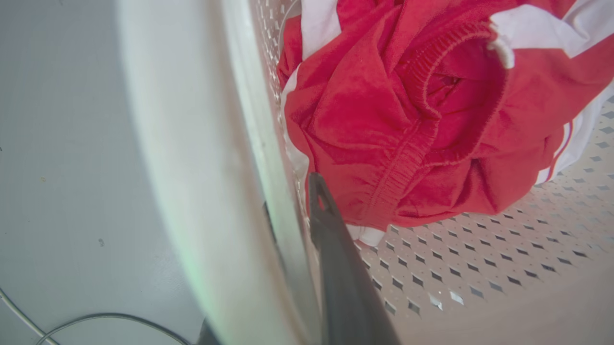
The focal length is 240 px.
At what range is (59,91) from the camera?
37.2 centimetres

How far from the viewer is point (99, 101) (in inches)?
14.54

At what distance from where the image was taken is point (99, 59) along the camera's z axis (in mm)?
378

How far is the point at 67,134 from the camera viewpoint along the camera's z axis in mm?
371

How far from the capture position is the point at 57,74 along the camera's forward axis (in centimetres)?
37.1

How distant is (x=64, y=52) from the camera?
0.370 meters

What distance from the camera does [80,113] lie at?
1.217ft

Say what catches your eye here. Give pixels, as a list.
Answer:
- laundry basket [479,268]
- red garment [364,110]

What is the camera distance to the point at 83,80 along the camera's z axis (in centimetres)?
37.1
